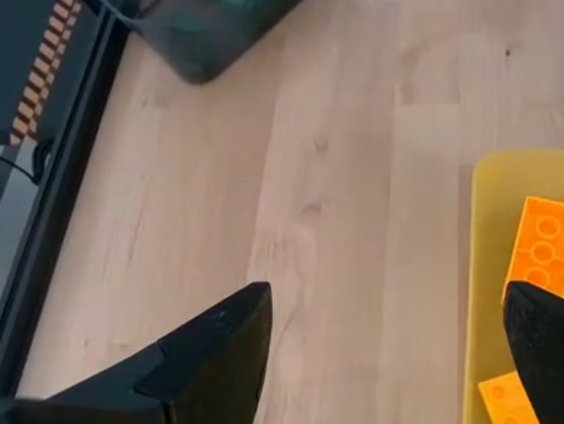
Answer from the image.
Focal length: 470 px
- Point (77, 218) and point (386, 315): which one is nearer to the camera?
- Point (386, 315)
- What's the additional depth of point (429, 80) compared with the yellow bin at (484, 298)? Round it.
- 7 cm
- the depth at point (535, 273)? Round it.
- 24 cm
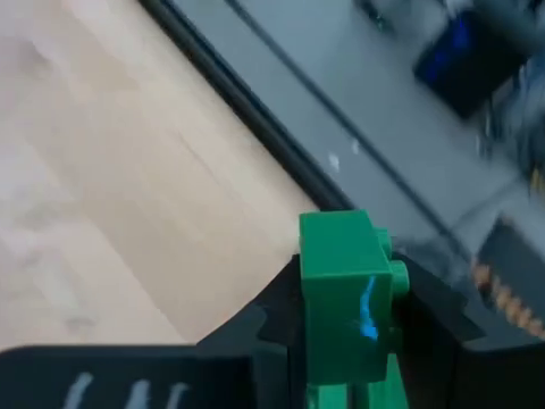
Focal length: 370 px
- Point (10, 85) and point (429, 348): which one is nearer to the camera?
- Point (429, 348)
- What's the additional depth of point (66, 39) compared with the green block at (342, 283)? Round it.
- 25 cm
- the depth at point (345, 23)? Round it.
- 211 cm
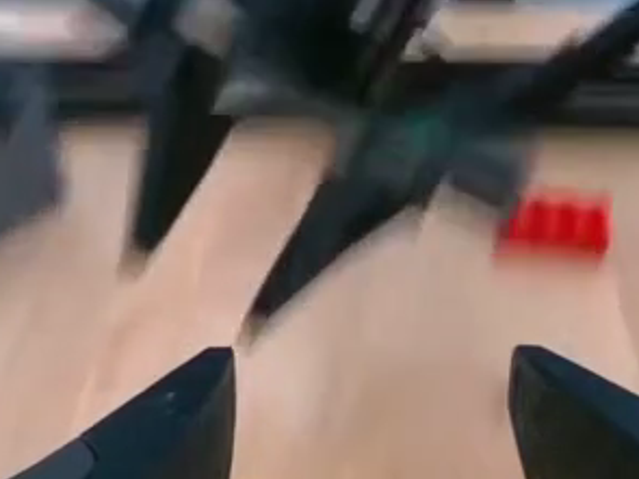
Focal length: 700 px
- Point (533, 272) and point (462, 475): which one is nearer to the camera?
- Point (462, 475)
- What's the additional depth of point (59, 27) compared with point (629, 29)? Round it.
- 15 cm
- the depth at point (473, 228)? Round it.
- 42 cm
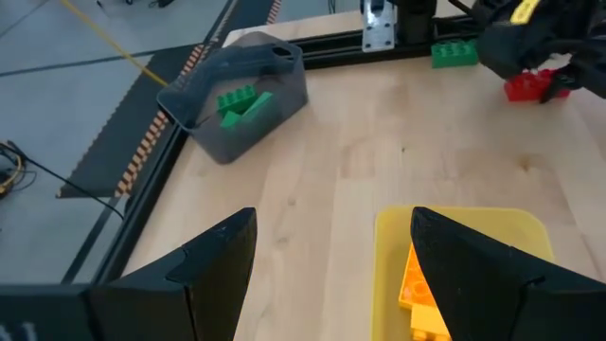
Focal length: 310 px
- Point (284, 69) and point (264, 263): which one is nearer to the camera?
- Point (264, 263)
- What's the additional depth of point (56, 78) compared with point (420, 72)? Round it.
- 231 cm
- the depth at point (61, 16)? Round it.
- 387 cm
